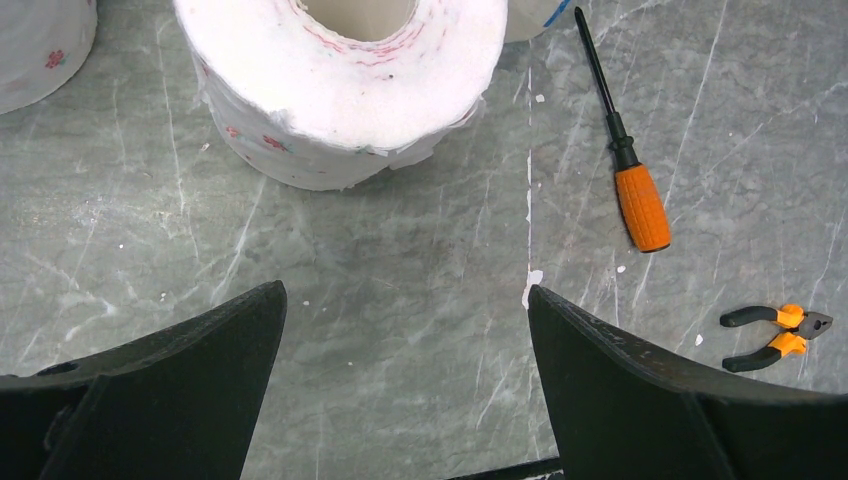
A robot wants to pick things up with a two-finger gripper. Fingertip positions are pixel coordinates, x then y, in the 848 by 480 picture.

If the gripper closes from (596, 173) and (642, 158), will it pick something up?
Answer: Yes

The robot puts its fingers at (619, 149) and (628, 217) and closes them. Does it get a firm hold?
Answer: No

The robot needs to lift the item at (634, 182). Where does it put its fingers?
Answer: [[591, 189], [649, 157]]

